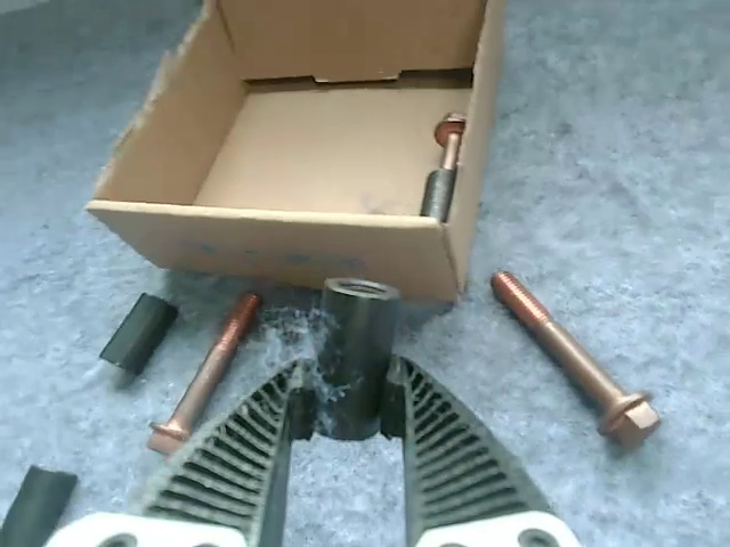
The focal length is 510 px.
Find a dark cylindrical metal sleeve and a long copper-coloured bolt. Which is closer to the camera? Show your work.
Dark cylindrical metal sleeve: pixel (361, 308), depth ≈ 10.6 cm
Long copper-coloured bolt: pixel (168, 435), depth ≈ 19.4 cm
Depths: 10.6 < 19.4
Answer: dark cylindrical metal sleeve
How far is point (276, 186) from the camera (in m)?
0.265
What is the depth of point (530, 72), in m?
0.260
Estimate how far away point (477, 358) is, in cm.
19.2
